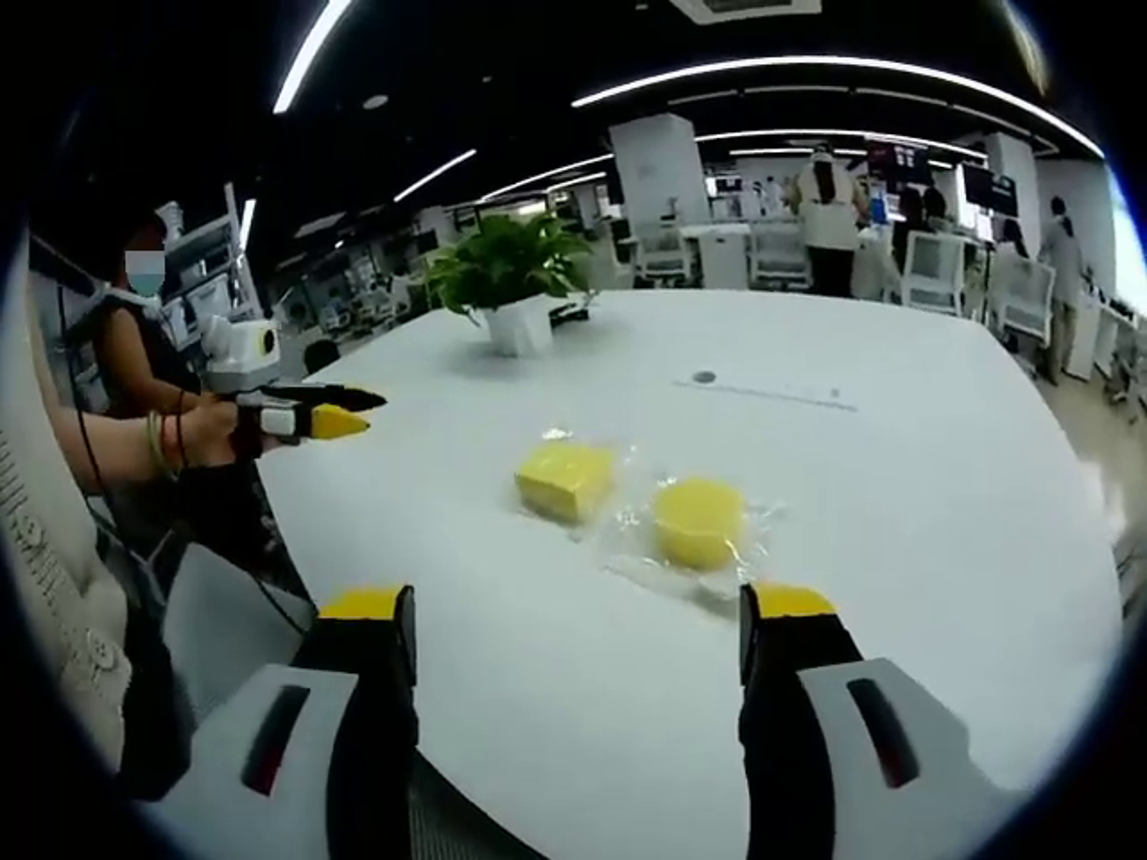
Reading the photo row by row from the bottom, which of the potted plant or the square block at <565, 479> would you reach first?
The square block.
If the round block at <696, 520> is going to bump into the potted plant by moving sideways, it has to move which way in the picture, right or left?
Left.
To crop this photo so the round block at <696, 520> is cut out but the potted plant stays in, which side should be trimmed: right or left?
Right.
Which of the potted plant or the round block at <696, 520> sits with a smaller gap to the image's upper border?
The potted plant.
In a depth map from this camera where larger values mean farther, would the square block at <565, 479> have a smaller value than the potted plant?
Yes.
